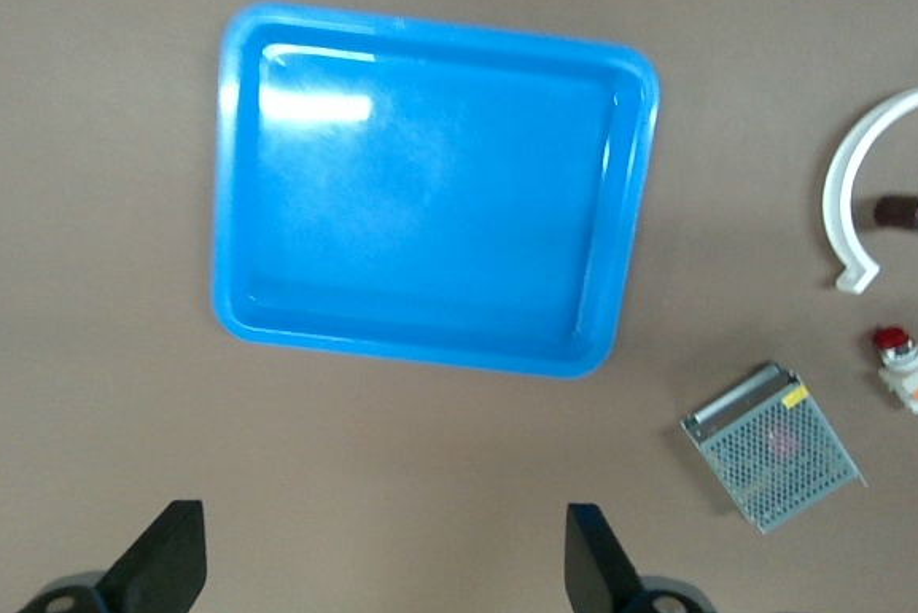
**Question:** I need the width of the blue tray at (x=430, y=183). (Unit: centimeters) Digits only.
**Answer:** 33

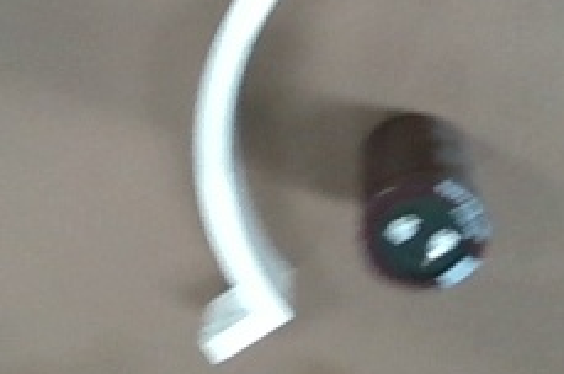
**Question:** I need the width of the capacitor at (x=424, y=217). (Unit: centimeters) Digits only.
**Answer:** 3

